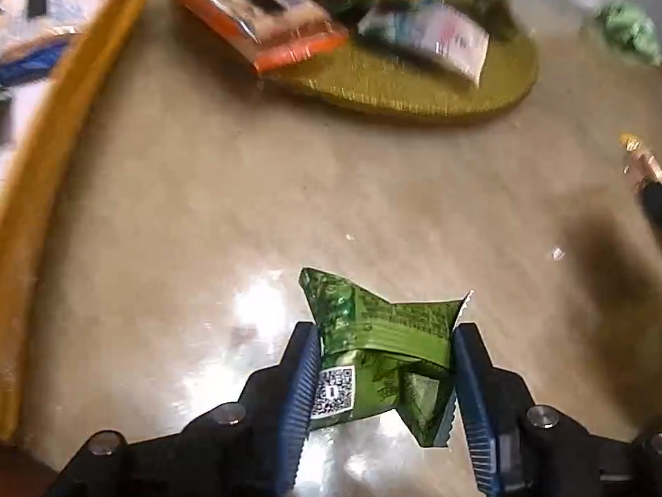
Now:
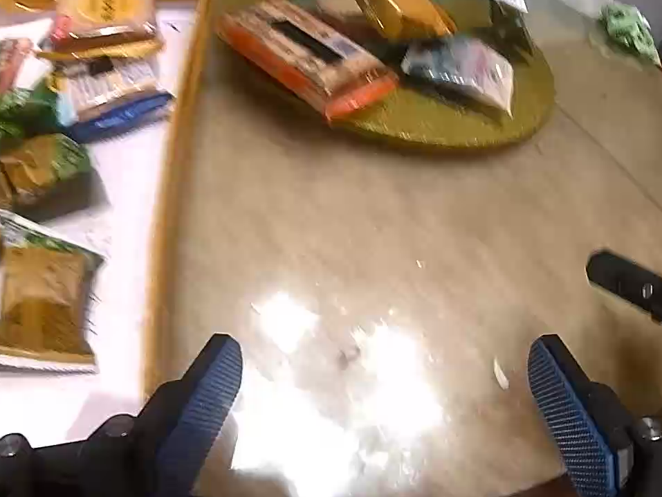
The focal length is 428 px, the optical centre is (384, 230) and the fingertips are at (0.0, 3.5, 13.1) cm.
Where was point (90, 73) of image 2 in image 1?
[25, 16]
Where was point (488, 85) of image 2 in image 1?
[455, 51]
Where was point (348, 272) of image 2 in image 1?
[260, 240]
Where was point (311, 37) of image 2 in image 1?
out of view
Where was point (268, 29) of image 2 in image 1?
out of view
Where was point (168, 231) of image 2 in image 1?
[45, 170]
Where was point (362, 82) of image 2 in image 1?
[302, 33]
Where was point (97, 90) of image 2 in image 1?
[27, 32]
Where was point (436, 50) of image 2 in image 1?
[400, 13]
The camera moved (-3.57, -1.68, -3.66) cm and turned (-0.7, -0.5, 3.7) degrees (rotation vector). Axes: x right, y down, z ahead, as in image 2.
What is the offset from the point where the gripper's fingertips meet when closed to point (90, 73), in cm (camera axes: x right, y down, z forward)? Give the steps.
Same point in image 1: (25, 16)
Lens distortion: too large to triangulate
Estimated depth ≈ 18.1 cm
Right of the camera ≈ -16.0 cm
Down from the camera ≈ -8.6 cm
Offset = (right, down, depth) - fingertips = (-16.0, -8.6, 18.1) - (0.0, 3.5, 13.1) = (-16.0, -12.1, 5.0) cm
Would closing now pinch that exact spot? no
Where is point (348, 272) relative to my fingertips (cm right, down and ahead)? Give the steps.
Same point in image 1: (260, 240)
Lens distortion: small
Corrected for the turn = (260, 240) rotated by (0.7, 0.5, -3.7) degrees = (265, 243)
Shift in x = 265 - 348 = -83 px
Pixels from centre = 265 - 384 = -119 px
Depth = (focal length * move right - pixels from centre * move ahead) / shift = (428 * (-3.57) - (-119) * (-3.66)) / (-83) = (-1527.96 - 435.54) / (-83) = -1963.5 / (-83) = 23.7 cm
Right of the camera = (x - centre x) * depth / focal length = (348 - 384) * 23.7 / 428 = -2.0 cm
Down from the camera = (y - centre y) * depth / focal length = (272 - 230) * 23.7 / 428 = 2.3 cm
Offset = (right, down, depth) - fingertips = (-2.0, 2.3, 23.7) - (0.0, 3.5, 13.1) = (-2.0, -1.2, 10.6) cm
Would closing now pinch that exact spot? no
